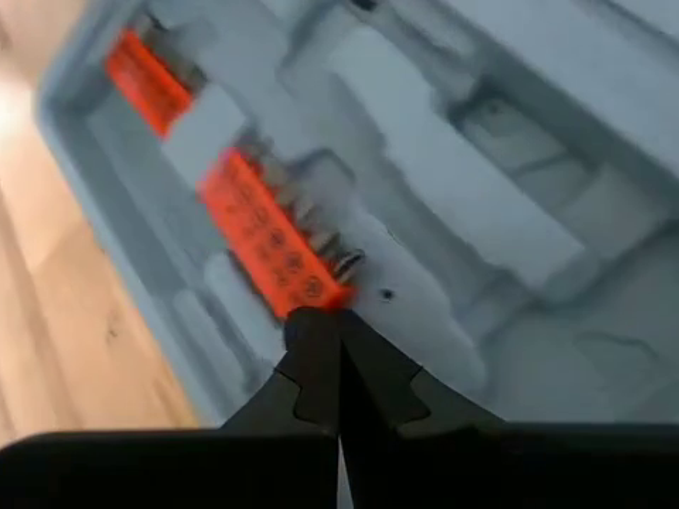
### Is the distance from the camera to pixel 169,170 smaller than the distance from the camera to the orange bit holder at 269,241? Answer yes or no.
no

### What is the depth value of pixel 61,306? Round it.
7 in

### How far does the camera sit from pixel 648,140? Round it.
4 in

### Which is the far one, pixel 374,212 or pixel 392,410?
pixel 374,212

